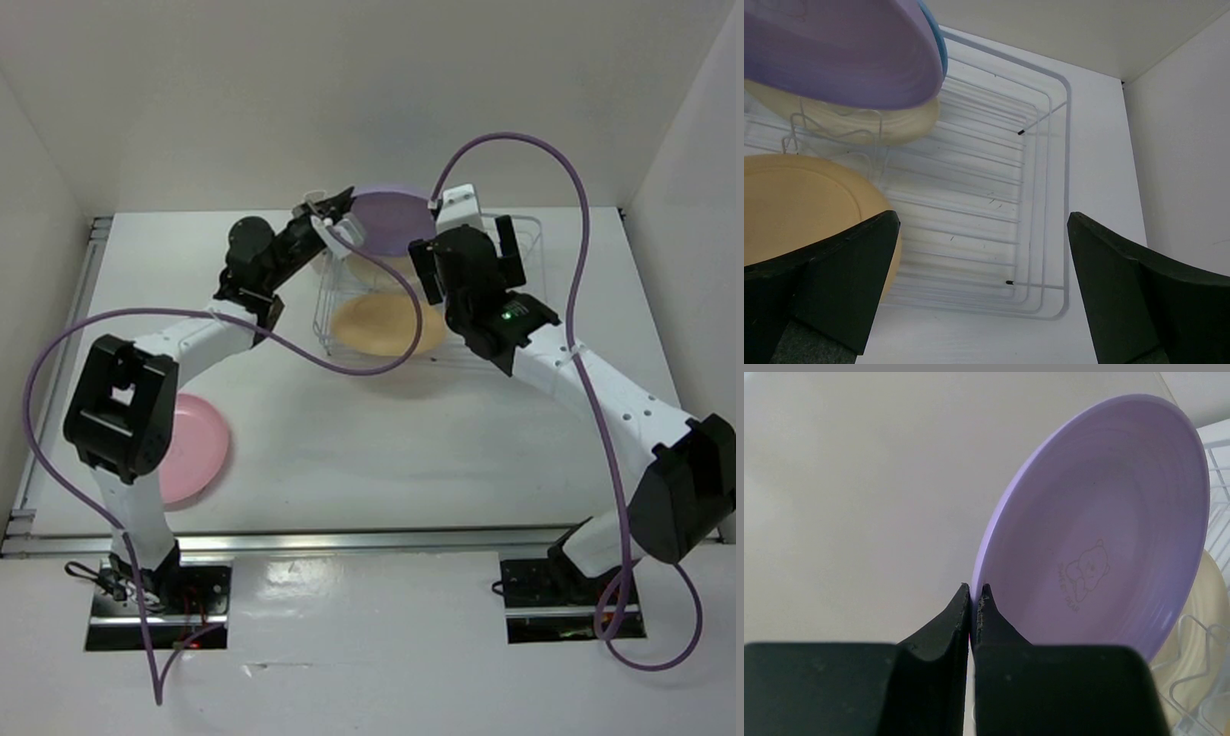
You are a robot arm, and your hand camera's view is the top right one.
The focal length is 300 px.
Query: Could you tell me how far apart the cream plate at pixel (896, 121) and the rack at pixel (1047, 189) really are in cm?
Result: 24.8 cm
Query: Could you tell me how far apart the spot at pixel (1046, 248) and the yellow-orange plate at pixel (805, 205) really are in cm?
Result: 31.8 cm
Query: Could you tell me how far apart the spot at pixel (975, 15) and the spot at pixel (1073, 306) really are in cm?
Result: 47.7 cm
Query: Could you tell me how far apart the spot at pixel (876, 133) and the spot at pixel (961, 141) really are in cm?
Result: 12.6 cm
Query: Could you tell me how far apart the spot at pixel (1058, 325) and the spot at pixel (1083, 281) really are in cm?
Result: 34.1 cm
